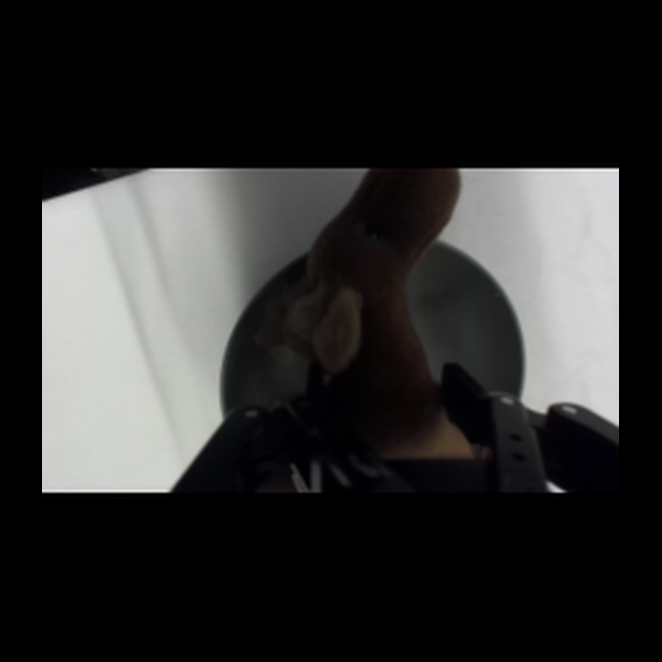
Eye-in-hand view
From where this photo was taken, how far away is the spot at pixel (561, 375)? 9.8 inches
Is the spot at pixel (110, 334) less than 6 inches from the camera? No
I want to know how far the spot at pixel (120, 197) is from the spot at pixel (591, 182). 13.5 inches
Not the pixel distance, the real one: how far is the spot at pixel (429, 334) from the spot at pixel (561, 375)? 4.8 inches
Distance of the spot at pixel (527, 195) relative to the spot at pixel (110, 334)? 12.8 inches
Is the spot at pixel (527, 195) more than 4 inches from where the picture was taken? Yes
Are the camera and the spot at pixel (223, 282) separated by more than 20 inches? No
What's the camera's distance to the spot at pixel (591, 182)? 9.1 inches
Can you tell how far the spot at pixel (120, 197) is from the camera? 8.6 inches
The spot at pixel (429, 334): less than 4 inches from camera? No
